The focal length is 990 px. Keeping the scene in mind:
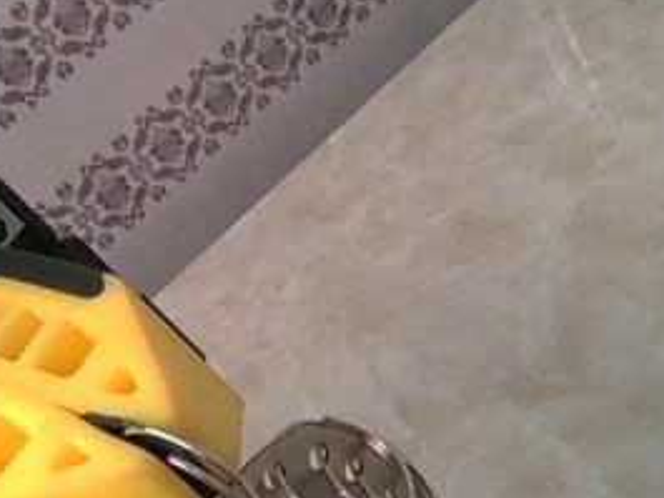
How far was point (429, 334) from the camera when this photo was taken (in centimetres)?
59.5

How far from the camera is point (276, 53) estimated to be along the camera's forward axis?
2.753 feet

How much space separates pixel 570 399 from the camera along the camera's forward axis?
1.689 feet

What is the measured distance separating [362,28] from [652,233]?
0.387 m

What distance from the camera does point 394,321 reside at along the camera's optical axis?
0.620 m

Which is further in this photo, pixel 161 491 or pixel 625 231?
pixel 625 231

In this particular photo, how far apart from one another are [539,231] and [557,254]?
0.026 m

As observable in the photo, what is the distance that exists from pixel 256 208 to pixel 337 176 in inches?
2.83

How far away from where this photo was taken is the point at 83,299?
159 millimetres

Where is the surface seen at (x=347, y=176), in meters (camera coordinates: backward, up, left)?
(-0.769, 0.056, -0.009)

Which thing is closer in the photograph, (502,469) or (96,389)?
(96,389)

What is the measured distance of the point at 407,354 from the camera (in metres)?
0.594

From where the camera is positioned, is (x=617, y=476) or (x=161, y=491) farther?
(x=617, y=476)

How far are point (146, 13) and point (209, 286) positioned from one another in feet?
0.728

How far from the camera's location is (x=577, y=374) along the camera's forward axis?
0.524 m

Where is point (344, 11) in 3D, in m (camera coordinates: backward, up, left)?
(-0.863, 0.206, -0.009)

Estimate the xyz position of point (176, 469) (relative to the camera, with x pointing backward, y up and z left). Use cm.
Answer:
(-13.6, -3.1, 2.2)

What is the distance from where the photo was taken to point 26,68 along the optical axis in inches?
28.48

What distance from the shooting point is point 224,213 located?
852 millimetres

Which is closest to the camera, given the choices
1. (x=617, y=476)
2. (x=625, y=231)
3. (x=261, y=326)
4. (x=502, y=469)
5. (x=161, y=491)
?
(x=161, y=491)

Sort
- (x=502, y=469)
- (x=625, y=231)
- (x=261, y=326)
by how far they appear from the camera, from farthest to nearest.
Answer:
1. (x=261, y=326)
2. (x=625, y=231)
3. (x=502, y=469)

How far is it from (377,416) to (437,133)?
0.263 metres

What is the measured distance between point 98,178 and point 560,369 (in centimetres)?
40.9
